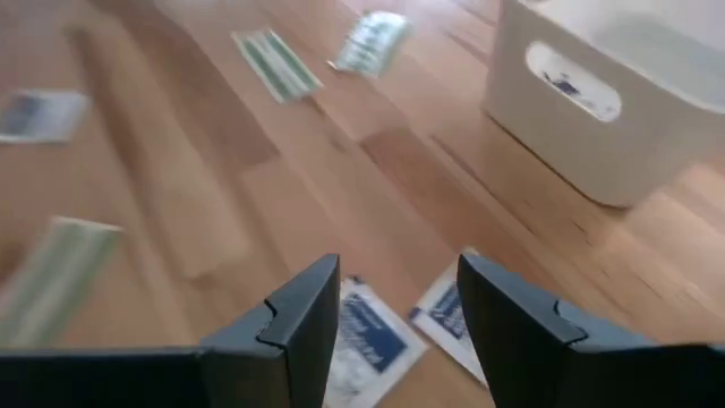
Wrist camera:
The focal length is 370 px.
<question>Camera stays still; the white bin located at x=564, y=96 moves. Right or left to be horizontally centred?</question>
<answer>left</answer>
<question>Judging by the picture, is the gripper right of the green-and-white strip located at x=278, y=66 or left of it?</question>
<answer>right</answer>
<question>Up or down in the image: which way must the white-and-blue alcohol packet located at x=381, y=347 move to reach the white bin located at x=564, y=96?</question>
<answer>up</answer>
<question>With respect to the white-and-blue alcohol packet, does the green-and-white strip appear down or up in the frame?</question>
<answer>up</answer>
<question>In the photo, is the white bin located at x=564, y=96 right or left of the white-and-blue alcohol packet?</question>
<answer>right</answer>
<question>In camera depth, does carrying the white bin located at x=564, y=96 to the green-and-white strip take it farther from the lens or closer to the lens?</question>
<answer>farther</answer>
